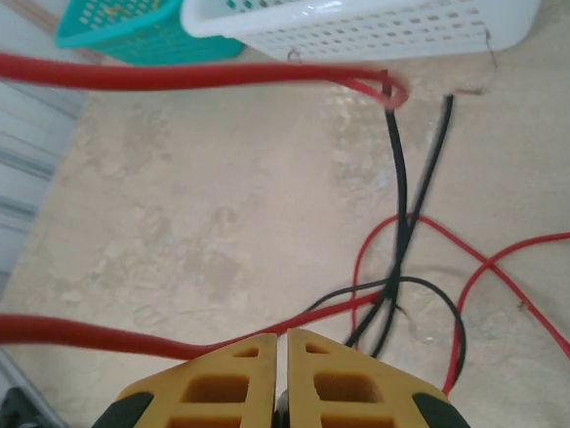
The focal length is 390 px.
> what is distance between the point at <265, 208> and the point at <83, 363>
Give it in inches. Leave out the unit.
10.6
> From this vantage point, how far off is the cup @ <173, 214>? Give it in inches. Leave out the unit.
not visible
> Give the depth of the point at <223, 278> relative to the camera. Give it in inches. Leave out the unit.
13.1
